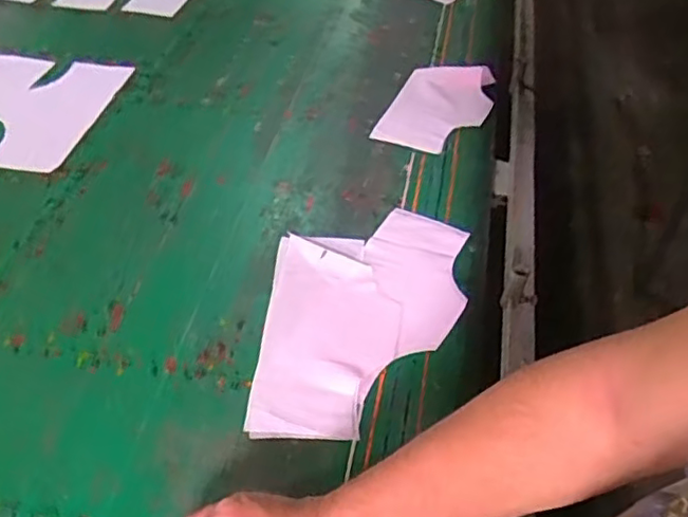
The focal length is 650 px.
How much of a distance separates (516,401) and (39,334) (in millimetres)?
577

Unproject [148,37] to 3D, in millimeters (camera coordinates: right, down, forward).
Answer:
(-414, -465, 1440)

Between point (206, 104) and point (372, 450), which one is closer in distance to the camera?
point (372, 450)

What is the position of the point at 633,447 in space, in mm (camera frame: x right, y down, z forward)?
(184, 120, 402)

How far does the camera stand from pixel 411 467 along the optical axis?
18.58 inches

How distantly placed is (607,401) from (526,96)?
82.6 cm

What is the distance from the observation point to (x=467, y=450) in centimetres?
45.0

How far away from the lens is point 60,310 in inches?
31.44

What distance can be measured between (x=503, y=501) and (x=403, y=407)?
0.252 meters

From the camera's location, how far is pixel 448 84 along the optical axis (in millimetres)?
1167

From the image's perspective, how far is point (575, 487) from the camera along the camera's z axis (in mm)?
433

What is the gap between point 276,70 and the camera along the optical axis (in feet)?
4.102

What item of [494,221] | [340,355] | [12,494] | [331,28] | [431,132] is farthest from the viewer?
[331,28]

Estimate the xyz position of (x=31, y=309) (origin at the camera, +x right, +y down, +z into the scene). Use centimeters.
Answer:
(-38.5, 6.3, 80.5)

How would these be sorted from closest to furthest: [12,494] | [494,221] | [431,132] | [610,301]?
[12,494], [494,221], [431,132], [610,301]

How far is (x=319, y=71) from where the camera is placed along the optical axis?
124.3 centimetres

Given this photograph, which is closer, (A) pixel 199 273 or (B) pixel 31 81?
(A) pixel 199 273

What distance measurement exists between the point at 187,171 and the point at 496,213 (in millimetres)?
472

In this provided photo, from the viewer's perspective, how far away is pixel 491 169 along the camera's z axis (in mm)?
1050

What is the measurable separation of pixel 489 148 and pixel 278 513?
0.740 metres

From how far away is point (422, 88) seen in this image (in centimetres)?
116.2

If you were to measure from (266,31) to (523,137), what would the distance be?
0.592m
